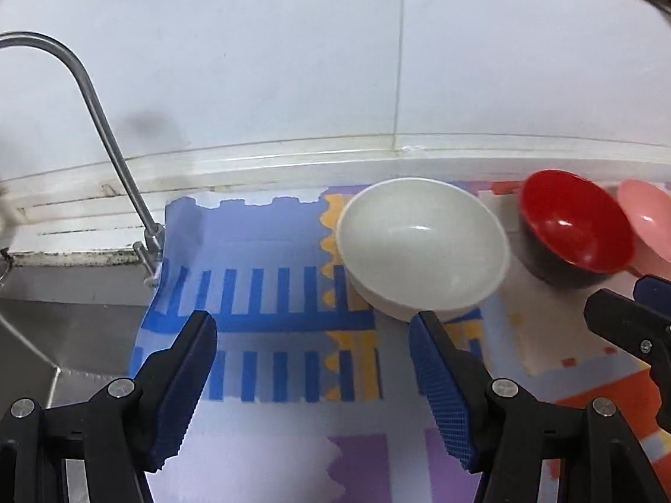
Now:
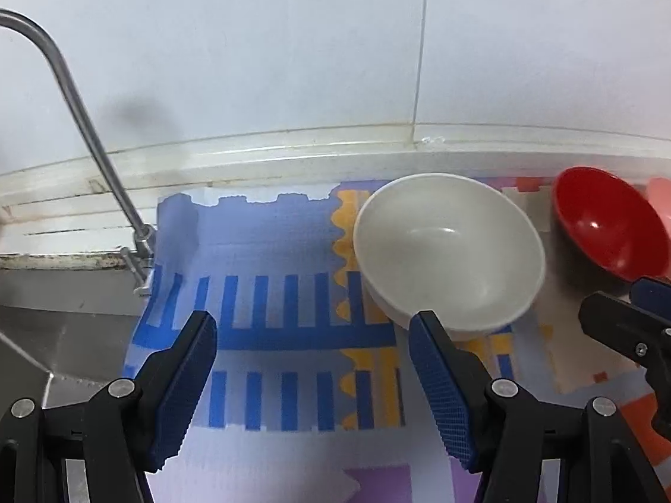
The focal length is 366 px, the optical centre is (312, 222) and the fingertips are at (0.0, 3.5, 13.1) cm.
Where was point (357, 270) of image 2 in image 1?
[342, 263]
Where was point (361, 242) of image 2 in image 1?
[343, 239]
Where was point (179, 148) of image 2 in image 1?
[184, 156]
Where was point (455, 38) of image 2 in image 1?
[431, 56]
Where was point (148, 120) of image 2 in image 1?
[157, 131]
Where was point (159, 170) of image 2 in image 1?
[167, 175]
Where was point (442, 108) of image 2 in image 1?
[420, 119]
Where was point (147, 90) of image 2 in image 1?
[156, 104]
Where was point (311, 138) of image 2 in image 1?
[302, 147]
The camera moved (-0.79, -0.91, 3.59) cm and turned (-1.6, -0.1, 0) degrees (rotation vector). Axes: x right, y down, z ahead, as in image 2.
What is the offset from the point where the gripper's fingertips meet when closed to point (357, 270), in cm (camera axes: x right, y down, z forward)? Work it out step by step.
In image 1: (342, 263)
Lens distortion: small
Without the rotation = (342, 263) rotated by (1.6, 0.1, 0) degrees = (343, 253)
Parallax in y = 253 - 270 = -17 px
Pixels from centre = 253 - 222 = 31 px
Depth = (focal length * move down - pixels from centre * move ahead) / parallax = (366 * (-0.91) - 31 * 3.59) / (-17) = (-333.06 - 111.29) / (-17) = -444.35 / (-17) = 26.1 cm
Right of the camera = (x - centre x) * depth / focal length = (357 - 312) * 26.1 / 366 = 3.2 cm
Down from the camera = (y - centre y) * depth / focal length = (270 - 222) * 26.1 / 366 = 3.4 cm
Offset = (right, down, depth) - fingertips = (3.2, 3.4, 26.1) - (0.0, 3.5, 13.1) = (3.2, -0.1, 13.0) cm
Is that point where the fingertips would close? no
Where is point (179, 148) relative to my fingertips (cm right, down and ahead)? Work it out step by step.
In image 1: (184, 156)
Lens distortion: small
Without the rotation = (184, 156) rotated by (1.6, 0.1, 0) degrees = (184, 145)
Parallax in x = 184 - 179 = 5 px, too small to triangulate
Depth: about 30.1 cm
Right of the camera: about -11.7 cm
Down from the camera: about -6.5 cm
Offset = (right, down, depth) - fingertips = (-11.7, -6.5, 30.1) - (0.0, 3.5, 13.1) = (-11.7, -10.0, 17.0) cm
Is that point where the fingertips would close? no
